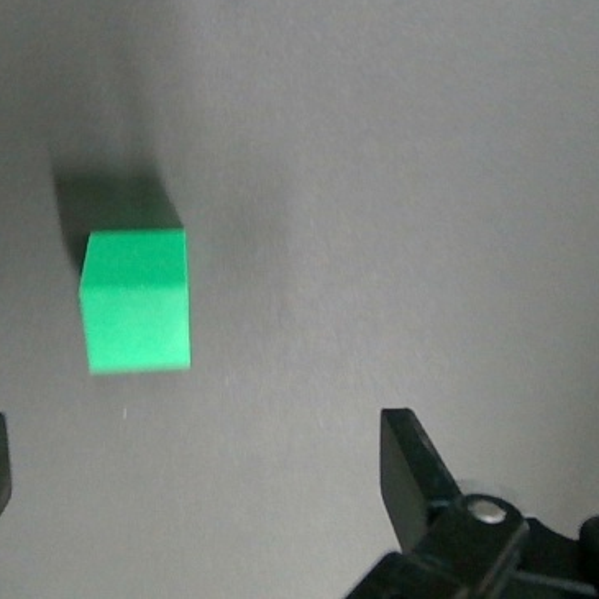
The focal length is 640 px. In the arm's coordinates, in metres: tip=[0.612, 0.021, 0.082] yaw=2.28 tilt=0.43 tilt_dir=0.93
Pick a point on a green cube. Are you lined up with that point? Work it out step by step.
Green cube: pixel (135, 271)
Spot straight below the gripper: (187, 317)
Error right in the picture ≈ -0.017 m
Error up in the picture ≈ 0.014 m
Picture right, in the arm's axes = (cos(yaw), sin(yaw)) = (cos(2.28), sin(2.28)) = (-0.651, 0.759)
Picture up, in the arm's axes = (-sin(yaw), cos(yaw)) = (-0.759, -0.651)
Move = error right * picture right + error up * picture up = -0.017 * (-0.651, 0.759) + 0.014 * (-0.759, -0.651) = (0.000, -0.022) m
New position = tip + move = (0.612, 0.021) + (0.000, -0.022) = (0.612, -0.001) m
Distance to move = sqrt(0.000^2 + (-0.022)^2) = 0.022 m
Lined up (within 0.02 m)? 0.022 >= 0.02, so no
